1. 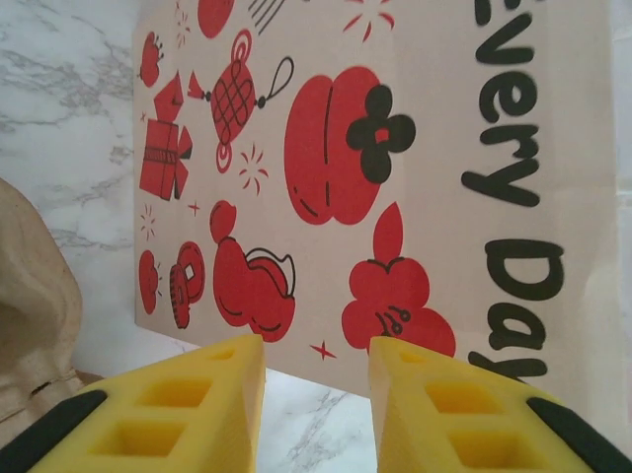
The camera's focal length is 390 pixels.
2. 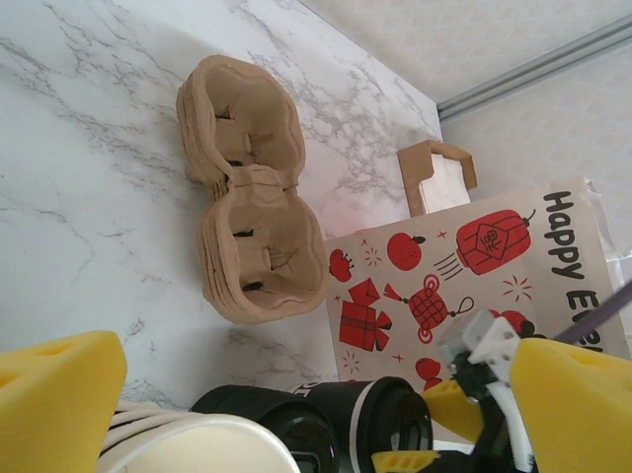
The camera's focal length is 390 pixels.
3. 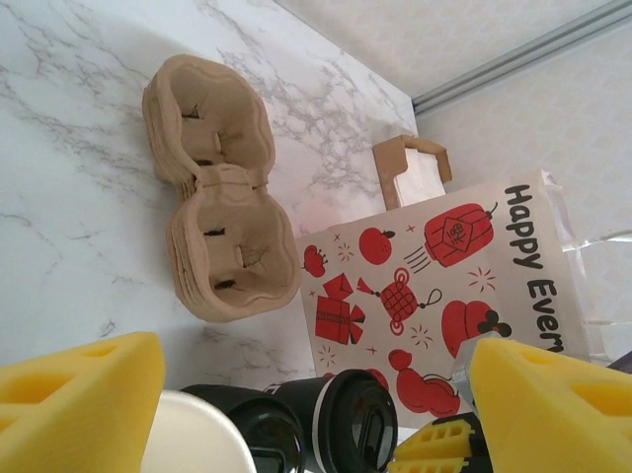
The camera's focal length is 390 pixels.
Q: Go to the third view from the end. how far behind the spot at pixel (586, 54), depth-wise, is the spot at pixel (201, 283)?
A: about 11.7 cm
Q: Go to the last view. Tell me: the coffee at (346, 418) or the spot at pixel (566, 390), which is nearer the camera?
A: the spot at pixel (566, 390)
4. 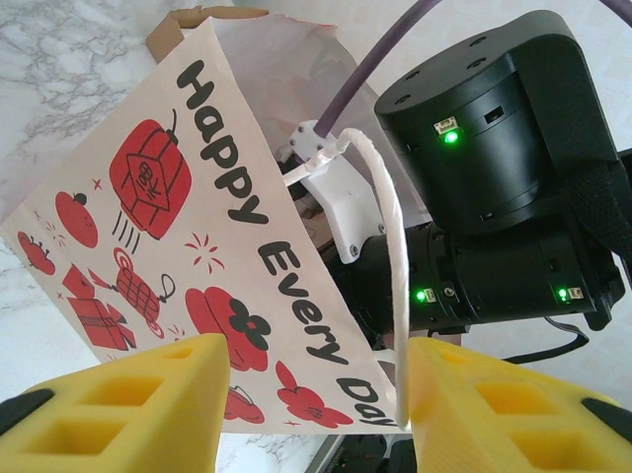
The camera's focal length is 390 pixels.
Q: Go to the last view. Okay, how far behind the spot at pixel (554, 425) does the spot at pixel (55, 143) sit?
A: about 28.4 cm
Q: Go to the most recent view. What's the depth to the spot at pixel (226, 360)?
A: about 9.2 cm
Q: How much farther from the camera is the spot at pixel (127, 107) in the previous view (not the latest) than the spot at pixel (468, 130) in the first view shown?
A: 23.2 cm
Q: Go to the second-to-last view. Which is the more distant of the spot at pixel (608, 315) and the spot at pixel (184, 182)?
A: the spot at pixel (608, 315)
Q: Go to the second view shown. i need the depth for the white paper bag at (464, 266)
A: about 33.7 cm
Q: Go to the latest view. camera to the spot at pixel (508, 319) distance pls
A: about 17.3 cm
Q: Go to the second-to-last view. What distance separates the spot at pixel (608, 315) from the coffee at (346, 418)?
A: about 60.7 cm
